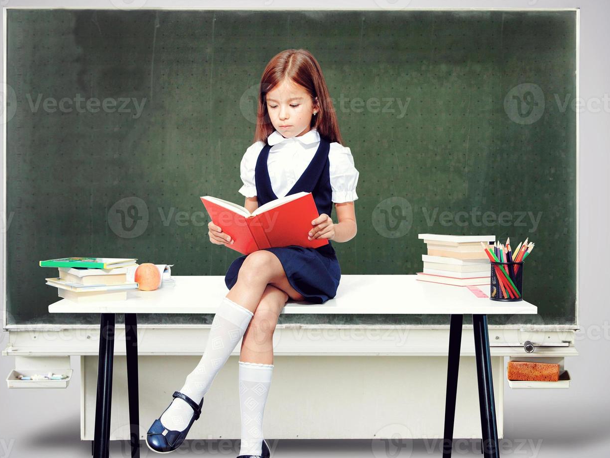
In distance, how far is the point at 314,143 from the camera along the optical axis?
2.36m

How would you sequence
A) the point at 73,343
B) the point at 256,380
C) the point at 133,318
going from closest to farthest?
1. the point at 256,380
2. the point at 133,318
3. the point at 73,343

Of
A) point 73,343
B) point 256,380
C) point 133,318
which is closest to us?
point 256,380

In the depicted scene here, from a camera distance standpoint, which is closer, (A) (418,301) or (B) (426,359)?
(A) (418,301)

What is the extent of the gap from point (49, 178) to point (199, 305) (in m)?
1.37

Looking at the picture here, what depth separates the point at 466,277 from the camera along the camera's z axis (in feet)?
7.89

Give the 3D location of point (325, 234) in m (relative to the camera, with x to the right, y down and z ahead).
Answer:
(0.06, 0.02, 2.09)

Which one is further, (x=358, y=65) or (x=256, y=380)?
(x=358, y=65)

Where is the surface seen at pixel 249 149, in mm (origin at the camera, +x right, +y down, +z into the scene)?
(-198, -283, 2439)

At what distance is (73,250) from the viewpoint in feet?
9.73

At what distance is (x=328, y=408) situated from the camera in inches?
118

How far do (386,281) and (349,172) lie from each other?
1.46ft

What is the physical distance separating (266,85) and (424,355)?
1.40m

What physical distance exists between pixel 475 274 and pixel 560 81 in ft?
3.59

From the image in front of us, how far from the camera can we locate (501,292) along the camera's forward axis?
2.04 metres

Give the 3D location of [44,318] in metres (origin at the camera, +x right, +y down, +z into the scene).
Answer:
(-1.12, 0.38, 2.93)

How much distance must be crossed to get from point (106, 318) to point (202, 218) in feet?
3.31

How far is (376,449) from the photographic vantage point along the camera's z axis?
2.96 m

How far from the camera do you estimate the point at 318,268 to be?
203cm

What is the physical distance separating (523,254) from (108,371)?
1313mm

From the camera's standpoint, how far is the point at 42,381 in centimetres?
290

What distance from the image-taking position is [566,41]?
2.96 m
